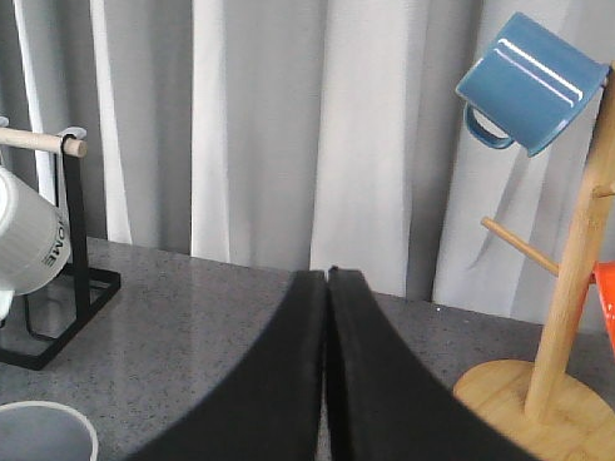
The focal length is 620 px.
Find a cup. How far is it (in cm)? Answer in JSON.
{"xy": [530, 83], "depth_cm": 37.2}
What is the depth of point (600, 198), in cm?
40.3
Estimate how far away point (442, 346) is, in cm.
56.9
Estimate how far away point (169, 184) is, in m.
0.702
